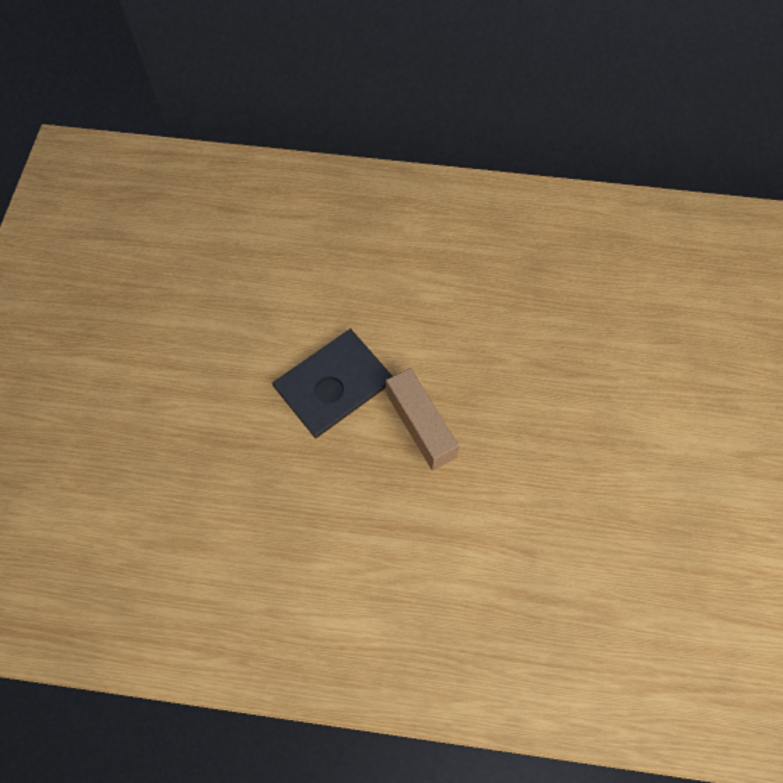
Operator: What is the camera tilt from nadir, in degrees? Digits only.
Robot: 24
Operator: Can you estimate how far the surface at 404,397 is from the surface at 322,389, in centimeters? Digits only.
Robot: 8
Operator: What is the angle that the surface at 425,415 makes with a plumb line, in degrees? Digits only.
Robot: 90
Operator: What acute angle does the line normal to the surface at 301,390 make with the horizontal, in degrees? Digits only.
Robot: 90
